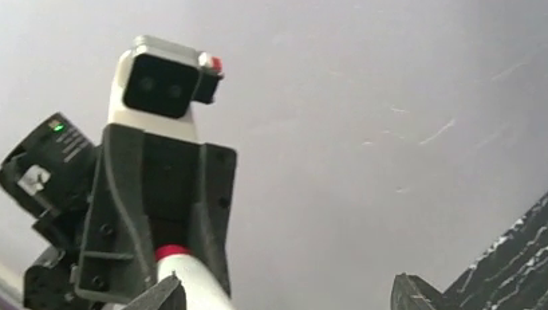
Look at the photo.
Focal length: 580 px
**Give me the range from the camera to the point at (239, 98). Reply in plain English.**
78.2 centimeters.

**So how far away from us is the point at (454, 66) in this picture? Reply in plain English.**
The depth is 78.4 centimeters.

**Measure the straight-line distance from the point at (381, 179) to the point at (403, 160). Reply in plain English.**
About 4.1 centimeters.

**Give the depth of the point at (381, 179) relative to the camera. Reply in plain English.**
Somewhere near 80.7 centimeters.

**What's the z-distance of the point at (243, 145) from the camera? Reply in plain English.**
The point at (243, 145) sits about 79.3 centimeters away.

